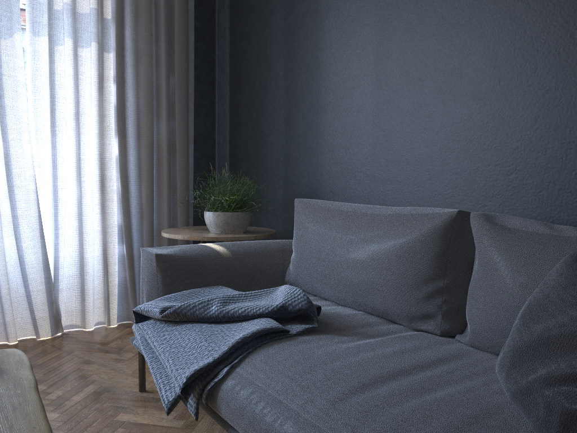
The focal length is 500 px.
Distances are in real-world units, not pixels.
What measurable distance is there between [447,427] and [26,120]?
258 cm

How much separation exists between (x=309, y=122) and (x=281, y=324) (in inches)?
52.2

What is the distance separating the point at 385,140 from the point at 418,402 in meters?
1.30

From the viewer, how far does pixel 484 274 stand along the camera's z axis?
1.31 meters

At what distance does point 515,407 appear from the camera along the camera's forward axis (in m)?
1.00

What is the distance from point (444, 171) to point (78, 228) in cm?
204

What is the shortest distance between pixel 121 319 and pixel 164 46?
1.66 m

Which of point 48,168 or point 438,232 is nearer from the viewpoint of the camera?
point 438,232

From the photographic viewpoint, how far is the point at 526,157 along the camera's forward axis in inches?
63.0

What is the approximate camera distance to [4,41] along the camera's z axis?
253 centimetres

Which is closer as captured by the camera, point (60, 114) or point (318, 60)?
point (318, 60)

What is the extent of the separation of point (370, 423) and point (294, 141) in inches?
74.3

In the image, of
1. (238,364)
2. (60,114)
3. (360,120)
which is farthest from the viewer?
(60,114)

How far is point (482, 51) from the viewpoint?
1718mm

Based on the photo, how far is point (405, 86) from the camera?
201 centimetres

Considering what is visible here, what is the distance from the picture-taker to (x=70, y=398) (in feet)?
6.49

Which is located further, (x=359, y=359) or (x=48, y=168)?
(x=48, y=168)

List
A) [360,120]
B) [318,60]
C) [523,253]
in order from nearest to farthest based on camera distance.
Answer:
[523,253], [360,120], [318,60]

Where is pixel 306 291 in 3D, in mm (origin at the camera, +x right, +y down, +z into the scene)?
(73, 266, 1997)

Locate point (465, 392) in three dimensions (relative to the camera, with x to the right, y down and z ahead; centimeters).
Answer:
(38, 36, 108)

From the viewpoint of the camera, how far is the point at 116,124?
2.89 metres

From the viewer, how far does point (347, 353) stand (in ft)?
4.31

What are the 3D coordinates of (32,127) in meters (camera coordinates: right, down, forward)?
(-1.37, -0.52, 2.68)
